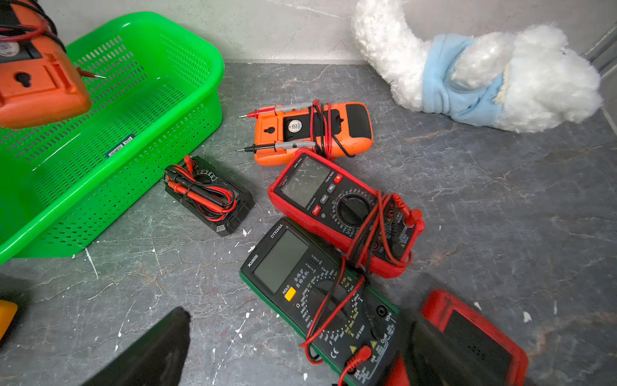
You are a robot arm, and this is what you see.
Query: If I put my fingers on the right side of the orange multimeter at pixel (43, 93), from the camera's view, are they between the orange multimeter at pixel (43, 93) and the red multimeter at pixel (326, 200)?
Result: yes
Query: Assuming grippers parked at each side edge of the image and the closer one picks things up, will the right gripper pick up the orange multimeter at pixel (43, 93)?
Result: no
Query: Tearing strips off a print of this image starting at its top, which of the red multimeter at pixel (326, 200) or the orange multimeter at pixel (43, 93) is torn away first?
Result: the orange multimeter
